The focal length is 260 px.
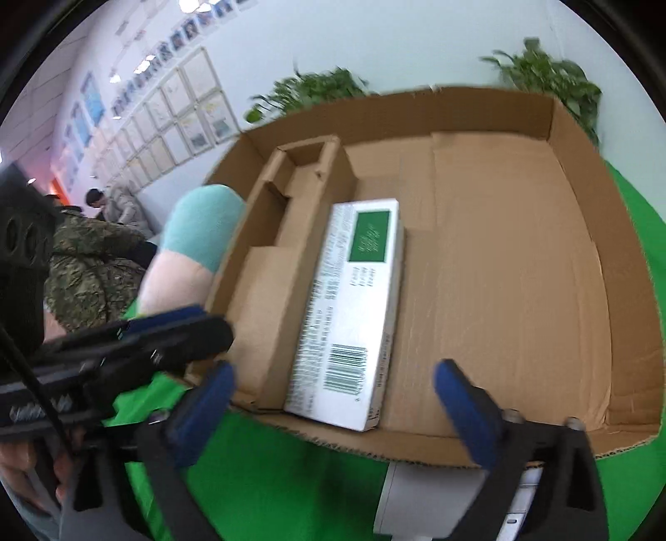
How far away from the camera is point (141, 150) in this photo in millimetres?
1524

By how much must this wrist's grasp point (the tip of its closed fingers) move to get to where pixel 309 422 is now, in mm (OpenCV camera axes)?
(-16, 57, 31)

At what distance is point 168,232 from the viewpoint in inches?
7.92

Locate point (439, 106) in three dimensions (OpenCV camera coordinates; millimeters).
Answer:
(136, -228, 240)

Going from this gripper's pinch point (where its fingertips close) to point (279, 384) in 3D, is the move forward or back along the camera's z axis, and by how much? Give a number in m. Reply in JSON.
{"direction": "forward", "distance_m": 0.038}

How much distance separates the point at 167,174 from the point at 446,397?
2.347m

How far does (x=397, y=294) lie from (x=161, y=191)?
2454 mm

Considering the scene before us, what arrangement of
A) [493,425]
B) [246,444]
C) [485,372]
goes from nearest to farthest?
[493,425], [485,372], [246,444]

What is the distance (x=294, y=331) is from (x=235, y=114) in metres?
1.519

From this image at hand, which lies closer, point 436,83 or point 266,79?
point 436,83

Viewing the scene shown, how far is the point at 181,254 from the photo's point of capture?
0.645 ft

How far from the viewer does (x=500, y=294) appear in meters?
0.175

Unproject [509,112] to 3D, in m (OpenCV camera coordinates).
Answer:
(0.224, -0.221, 0.204)

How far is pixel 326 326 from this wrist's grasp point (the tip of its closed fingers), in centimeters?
5.8

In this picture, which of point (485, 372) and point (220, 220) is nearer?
point (485, 372)

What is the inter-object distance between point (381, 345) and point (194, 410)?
124 mm

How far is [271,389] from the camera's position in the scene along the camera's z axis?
16.1cm

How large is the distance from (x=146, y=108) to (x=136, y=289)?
145.4 centimetres

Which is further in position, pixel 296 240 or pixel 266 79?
pixel 266 79

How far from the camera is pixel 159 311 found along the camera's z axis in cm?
18.0

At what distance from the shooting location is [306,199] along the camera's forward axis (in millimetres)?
255

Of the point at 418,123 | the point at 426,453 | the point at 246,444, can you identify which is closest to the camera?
the point at 426,453

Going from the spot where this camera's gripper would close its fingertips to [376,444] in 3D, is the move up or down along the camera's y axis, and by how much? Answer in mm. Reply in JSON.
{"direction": "down", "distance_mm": 55}

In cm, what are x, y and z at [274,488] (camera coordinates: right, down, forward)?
(-4.6, 16.4, 15.7)

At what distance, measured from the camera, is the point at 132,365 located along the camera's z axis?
7.4 centimetres

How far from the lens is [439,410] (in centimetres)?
15.7

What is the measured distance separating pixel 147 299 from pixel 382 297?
0.641 feet
